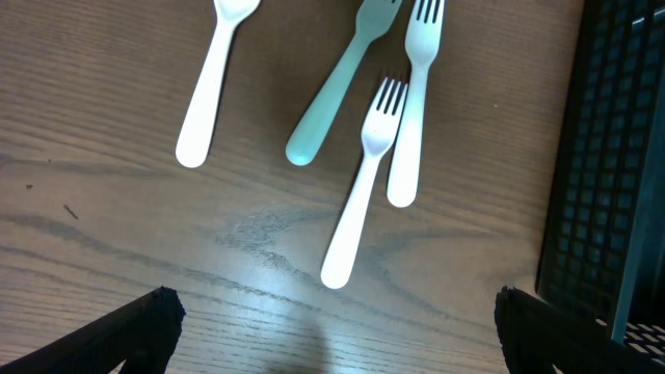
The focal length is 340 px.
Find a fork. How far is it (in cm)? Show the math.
Location: (381, 119)
Edge pixels: (333, 288), (394, 80)
Span in pixels = √((394 − 333)² + (288 − 80)²) = 217 px
Real span ≈ 16.4 cm
Depth = focal length × real span ÷ span in pixels = 340 × 16.4 ÷ 217 = 25.7 cm
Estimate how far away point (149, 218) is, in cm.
25.0
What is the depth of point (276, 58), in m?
0.248
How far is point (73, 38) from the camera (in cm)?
23.8
